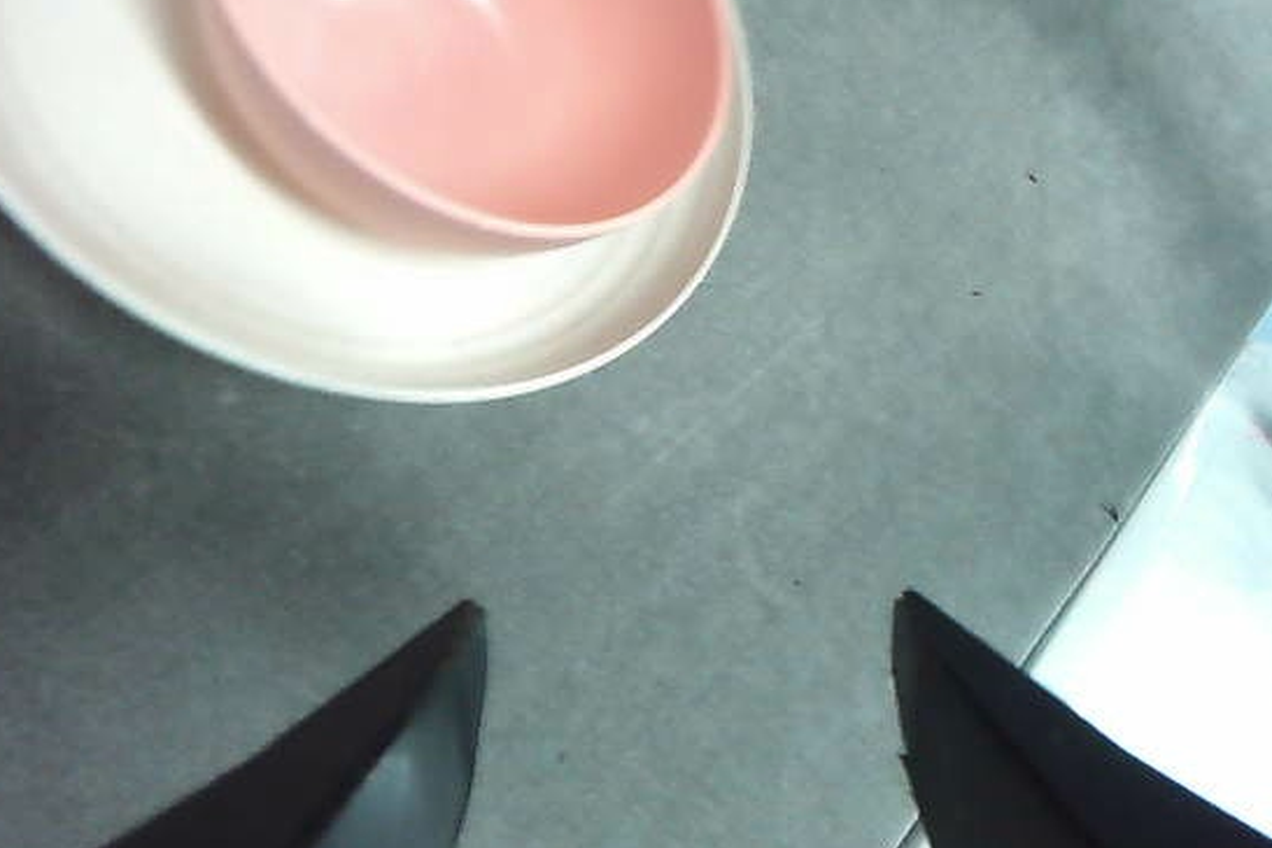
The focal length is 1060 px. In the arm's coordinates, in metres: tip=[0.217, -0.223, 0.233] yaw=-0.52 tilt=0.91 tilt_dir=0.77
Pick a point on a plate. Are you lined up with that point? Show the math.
Plate: at (283, 292)
Where the gripper would land, going straight down: (448, 824)
Error right in the picture: about -0.067 m
Error up in the picture: about 0.132 m
Picture right, in the arm's axes = (cos(yaw), sin(yaw)) = (cos(-0.52), sin(-0.52)) = (0.868, -0.497)
Picture up, in the arm's axes = (-sin(yaw), cos(yaw)) = (0.497, 0.868)
Move = error right * picture right + error up * picture up = -0.067 * (0.868, -0.497) + 0.132 * (0.497, 0.868) = (0.007, 0.148) m
New position = tip + move = (0.217, -0.223) + (0.007, 0.148) = (0.224, -0.075) m
Length of the move = sqrt(0.007^2 + 0.148^2) = 0.148 m
Lined up (within 0.02 m)? 0.148 >= 0.02, so no
